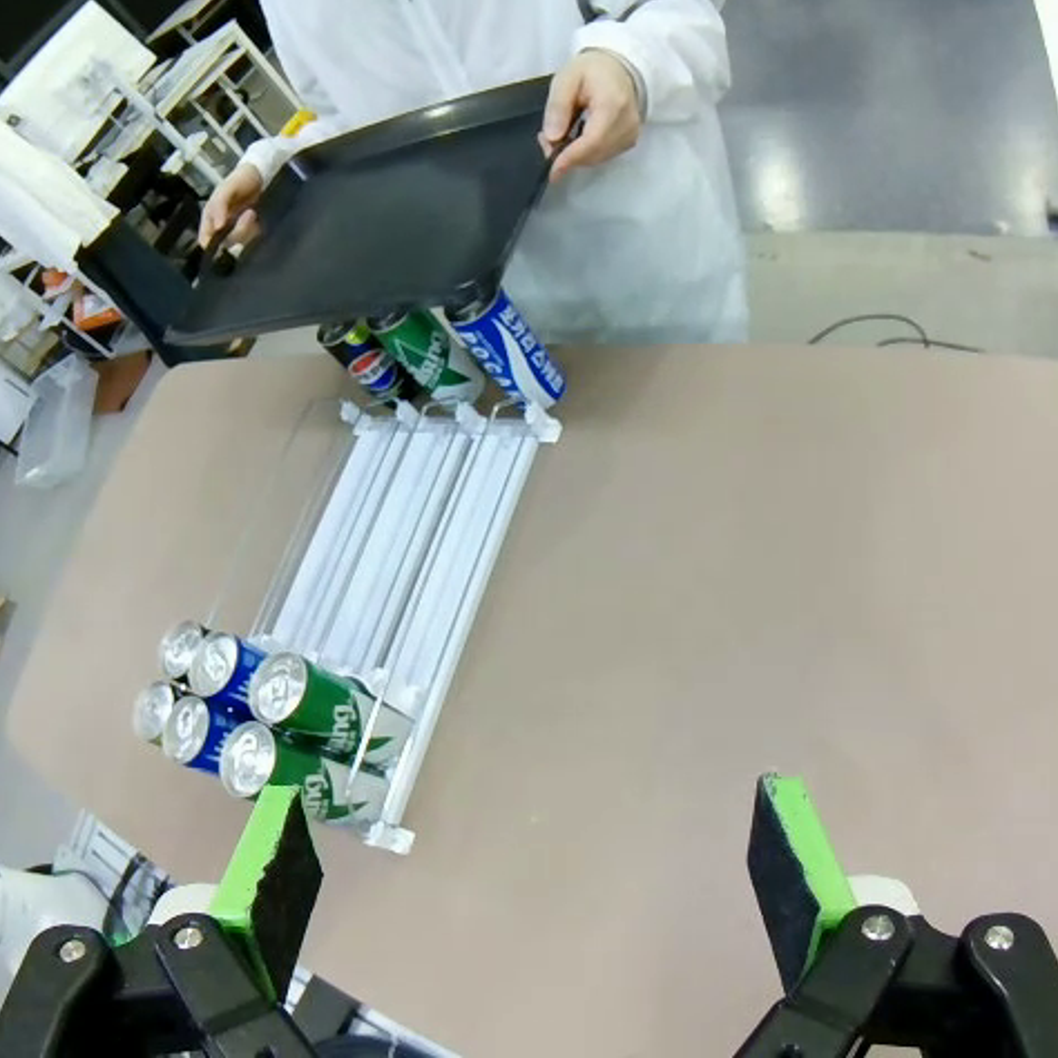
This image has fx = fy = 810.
Does a 8 cm opening suffice to grasp the green can seen at x=318, y=706 across its width?
a: Yes
b: No
a
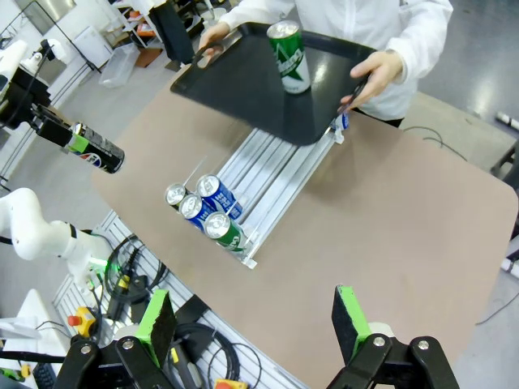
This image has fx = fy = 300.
Does a 12 cm opening suffice to grasp the Chilsung can seen at x=212, y=188 across its width?
a: Yes
b: No
a
